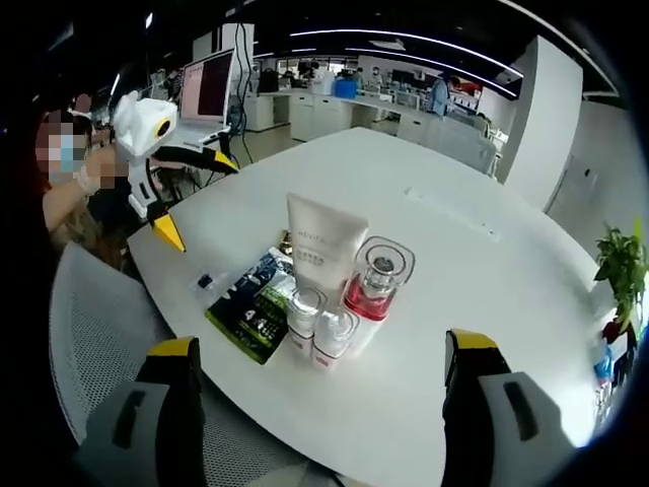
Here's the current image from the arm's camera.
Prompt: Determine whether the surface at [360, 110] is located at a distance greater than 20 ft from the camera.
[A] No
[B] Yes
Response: A

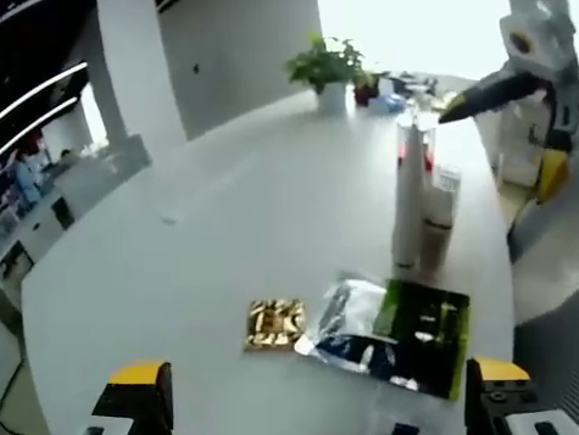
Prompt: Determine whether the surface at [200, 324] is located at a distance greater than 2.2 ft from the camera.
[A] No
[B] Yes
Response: A

